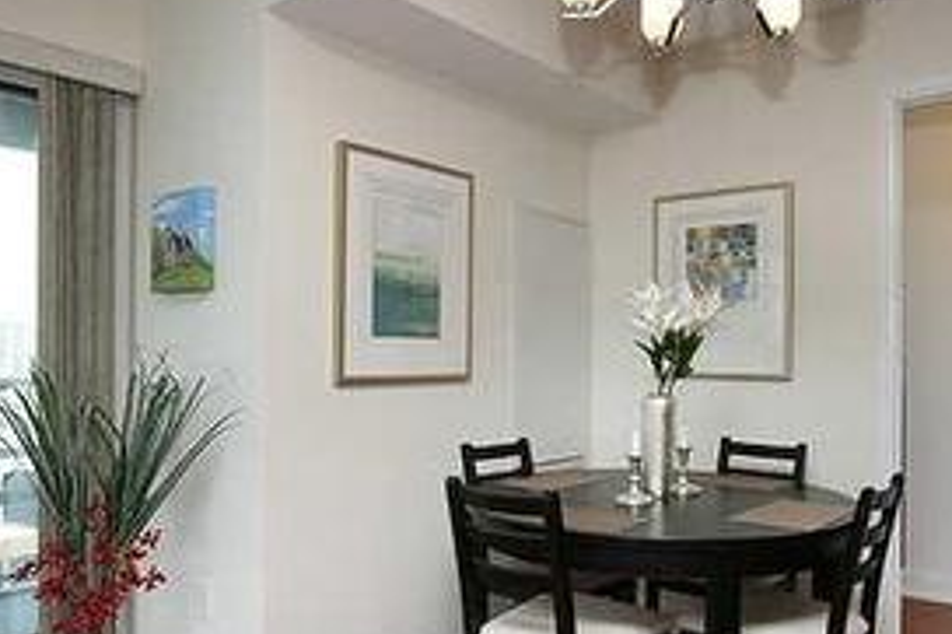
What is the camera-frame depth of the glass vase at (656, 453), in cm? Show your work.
Edge pixels: (658, 394), (658, 500)
Real size across the line of sight ≈ 34.6 cm
Size in the image = 500 - 394 = 106 px
Focal length ≈ 830 px
Distance from the camera = focal length * real size / size in the image = 830 * 34.6 / 106 = 270.9 cm
